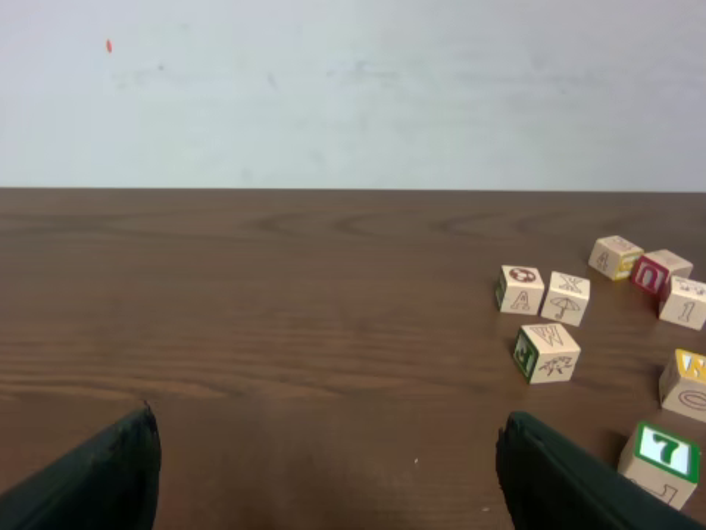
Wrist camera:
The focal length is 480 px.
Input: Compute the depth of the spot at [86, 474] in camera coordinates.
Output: I'd say 6.8 centimetres.
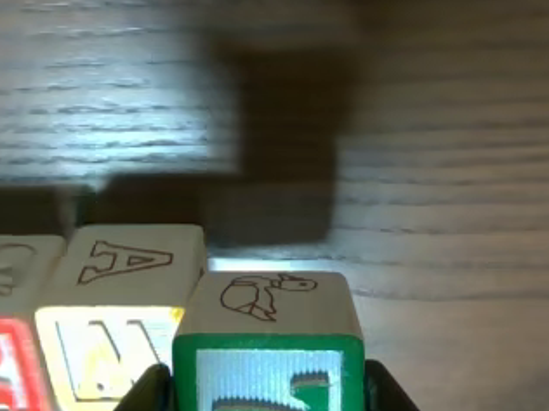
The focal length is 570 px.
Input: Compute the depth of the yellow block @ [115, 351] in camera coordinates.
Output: I'd say 11.1 centimetres.
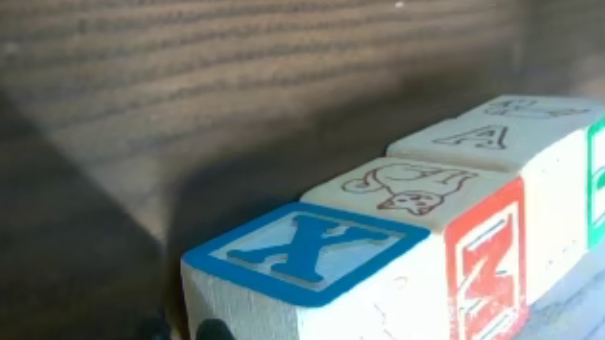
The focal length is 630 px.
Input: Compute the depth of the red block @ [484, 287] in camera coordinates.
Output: I'd say 11.9 centimetres.
